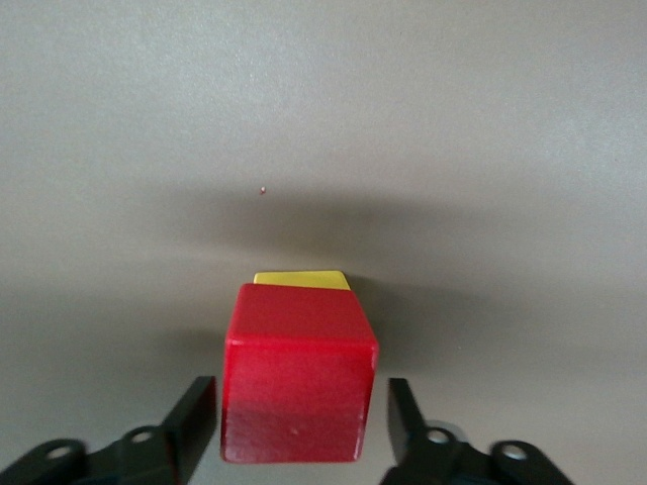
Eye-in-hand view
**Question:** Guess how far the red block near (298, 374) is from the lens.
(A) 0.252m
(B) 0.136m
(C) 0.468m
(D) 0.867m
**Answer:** (B)

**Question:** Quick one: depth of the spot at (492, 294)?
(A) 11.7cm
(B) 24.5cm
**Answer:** (B)

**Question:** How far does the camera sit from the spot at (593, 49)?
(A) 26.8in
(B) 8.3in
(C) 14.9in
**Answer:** (B)

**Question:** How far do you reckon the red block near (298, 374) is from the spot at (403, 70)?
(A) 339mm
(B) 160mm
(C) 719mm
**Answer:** (B)

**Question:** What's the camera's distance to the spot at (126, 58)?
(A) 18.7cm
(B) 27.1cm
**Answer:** (A)

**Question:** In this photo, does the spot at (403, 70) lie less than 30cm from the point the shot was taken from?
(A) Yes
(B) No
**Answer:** (A)

